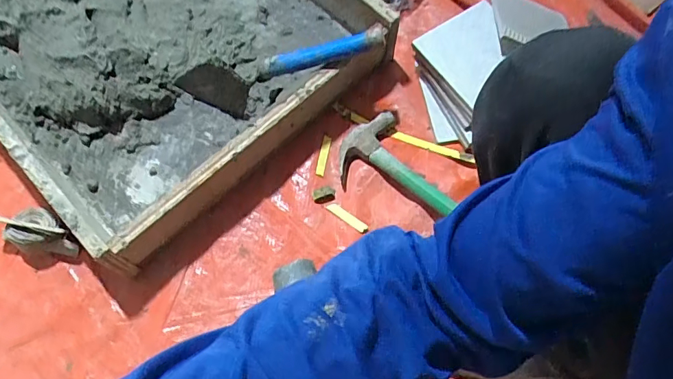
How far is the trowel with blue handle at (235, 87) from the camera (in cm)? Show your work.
Endpoints: (174, 84), (385, 37)
Physical size ≈ 30.2 cm
Apparent size = √((385 - 174)² + (84 - 37)²) = 216 px
Focal length ≈ 470 px
Depth = focal length × physical size / apparent size = 470 × 30.2 / 216 = 65.7 cm
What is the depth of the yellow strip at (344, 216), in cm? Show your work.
Endpoints: (328, 204), (367, 231)
Physical size ≈ 6.6 cm
Apparent size = √((367 - 328)² + (231 - 204)²) = 47 px
Depth = focal length × physical size / apparent size = 470 × 6.6 / 47 = 66.0 cm
